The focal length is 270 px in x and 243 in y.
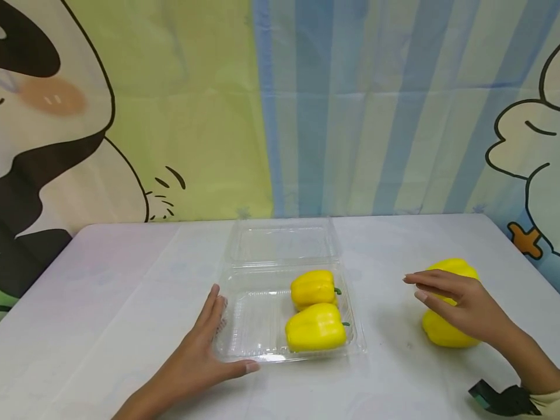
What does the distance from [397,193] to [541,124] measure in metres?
0.315

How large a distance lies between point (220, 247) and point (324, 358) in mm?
315

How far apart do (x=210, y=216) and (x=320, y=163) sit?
30.4cm

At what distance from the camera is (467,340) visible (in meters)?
0.396

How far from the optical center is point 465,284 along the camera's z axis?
1.076 ft

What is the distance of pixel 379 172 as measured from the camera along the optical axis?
0.584 metres

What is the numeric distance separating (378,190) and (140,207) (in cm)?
54.5

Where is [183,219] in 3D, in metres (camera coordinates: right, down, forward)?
(-0.227, 0.025, 0.681)

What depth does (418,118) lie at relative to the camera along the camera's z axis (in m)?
0.509

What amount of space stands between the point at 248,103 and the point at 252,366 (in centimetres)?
45.1

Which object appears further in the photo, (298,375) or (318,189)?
(318,189)

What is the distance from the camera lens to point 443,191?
62.6 cm

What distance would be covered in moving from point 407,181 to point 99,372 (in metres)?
0.675

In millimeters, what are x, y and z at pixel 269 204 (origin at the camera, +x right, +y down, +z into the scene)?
(-23, -16, 657)

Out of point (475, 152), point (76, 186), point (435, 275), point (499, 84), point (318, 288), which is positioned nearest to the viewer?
point (435, 275)

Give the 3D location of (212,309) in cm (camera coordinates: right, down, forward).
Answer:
(-9.8, 16.3, 41.8)

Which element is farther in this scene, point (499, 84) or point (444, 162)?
point (444, 162)

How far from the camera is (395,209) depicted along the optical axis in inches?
25.98

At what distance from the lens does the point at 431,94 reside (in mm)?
483

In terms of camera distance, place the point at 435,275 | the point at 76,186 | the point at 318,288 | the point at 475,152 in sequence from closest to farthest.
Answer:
the point at 435,275, the point at 318,288, the point at 475,152, the point at 76,186

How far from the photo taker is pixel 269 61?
439 millimetres

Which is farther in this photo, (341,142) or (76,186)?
(76,186)

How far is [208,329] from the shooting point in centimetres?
38.2
